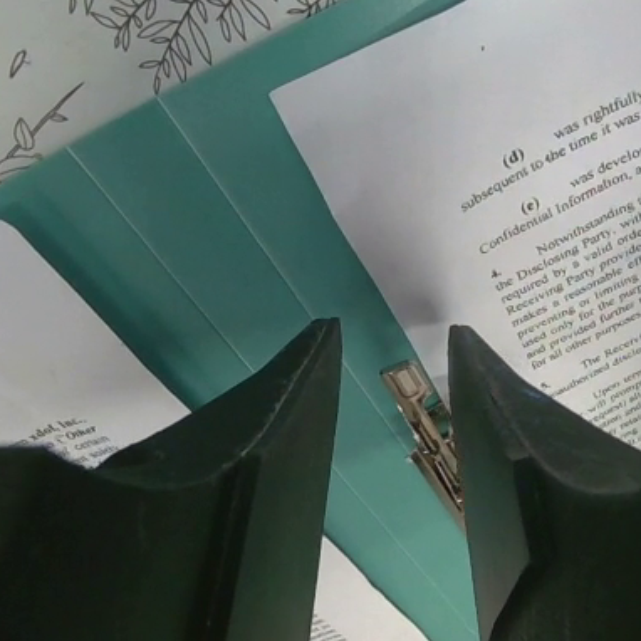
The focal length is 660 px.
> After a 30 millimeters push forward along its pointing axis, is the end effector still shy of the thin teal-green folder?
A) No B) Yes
A
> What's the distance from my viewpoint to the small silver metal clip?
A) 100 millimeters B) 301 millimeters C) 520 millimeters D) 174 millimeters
D
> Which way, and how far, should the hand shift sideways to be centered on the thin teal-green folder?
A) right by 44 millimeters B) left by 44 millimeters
B
